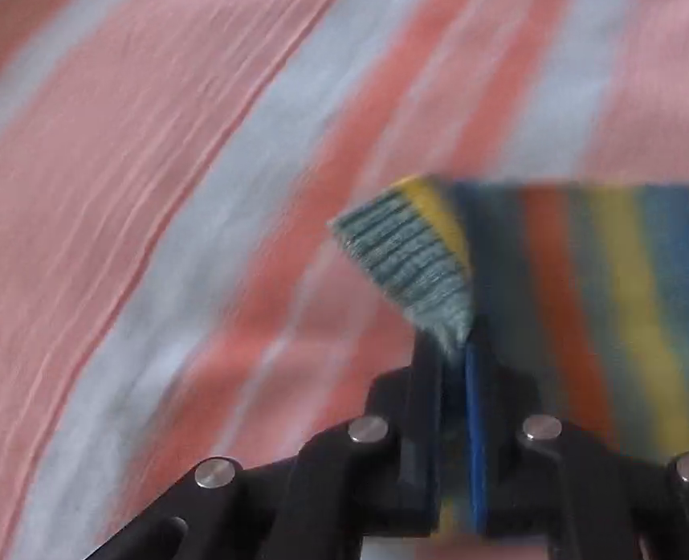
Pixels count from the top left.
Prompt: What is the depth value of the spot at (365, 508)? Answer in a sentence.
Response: The spot at (365, 508) is at a depth of 3 inches.

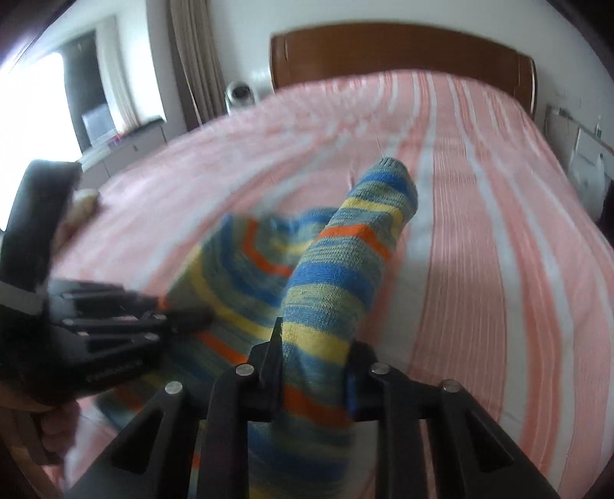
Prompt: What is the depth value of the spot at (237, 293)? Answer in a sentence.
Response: The spot at (237, 293) is at a depth of 7 inches.

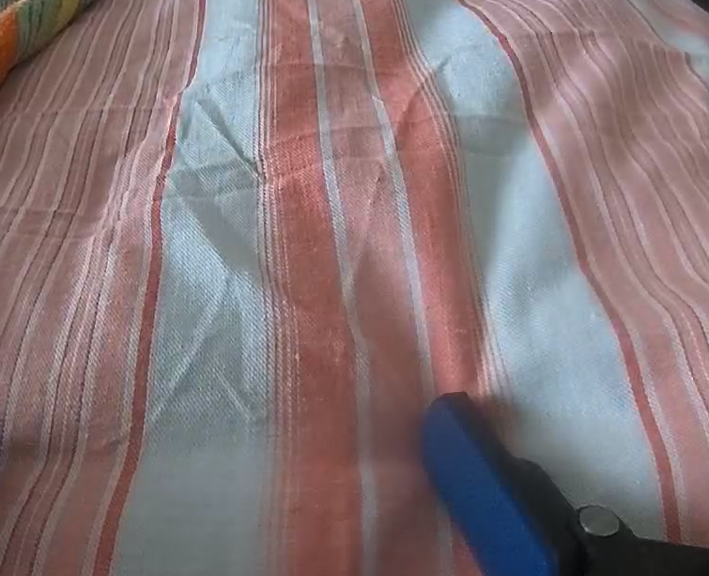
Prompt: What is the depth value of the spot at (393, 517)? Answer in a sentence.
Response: The spot at (393, 517) is at a depth of 3 inches.

